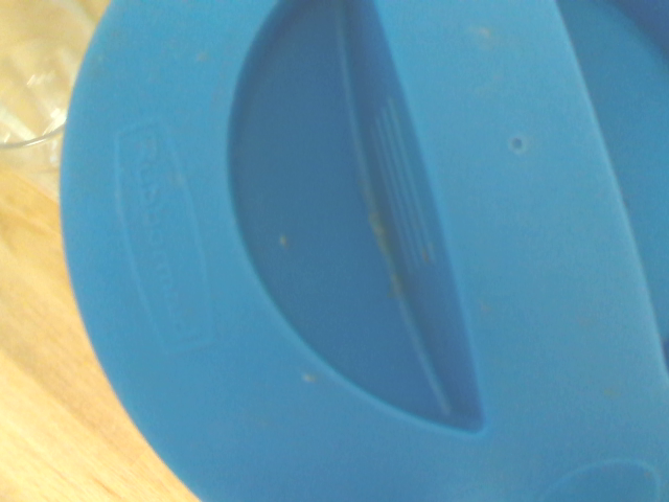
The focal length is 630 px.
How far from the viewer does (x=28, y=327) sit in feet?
1.384

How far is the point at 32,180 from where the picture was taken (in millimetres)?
440

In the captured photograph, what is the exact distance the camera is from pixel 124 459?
410 millimetres

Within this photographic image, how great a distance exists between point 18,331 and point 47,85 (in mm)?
172

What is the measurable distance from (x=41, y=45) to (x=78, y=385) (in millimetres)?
240

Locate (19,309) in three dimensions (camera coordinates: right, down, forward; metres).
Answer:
(-0.209, 0.042, 0.424)

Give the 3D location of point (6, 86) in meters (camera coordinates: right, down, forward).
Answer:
(-0.229, -0.111, 0.446)

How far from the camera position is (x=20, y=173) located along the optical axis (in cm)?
43.9

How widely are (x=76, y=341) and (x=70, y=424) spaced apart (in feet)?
0.173

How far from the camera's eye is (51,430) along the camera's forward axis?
1.345ft

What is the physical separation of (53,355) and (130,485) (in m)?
0.098

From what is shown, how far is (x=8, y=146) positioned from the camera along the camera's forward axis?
43.8 centimetres

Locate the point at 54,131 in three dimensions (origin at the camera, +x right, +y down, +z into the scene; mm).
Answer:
(-192, -78, 437)

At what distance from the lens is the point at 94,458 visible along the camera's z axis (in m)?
0.408

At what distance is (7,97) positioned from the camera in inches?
17.48

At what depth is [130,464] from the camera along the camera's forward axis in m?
0.409
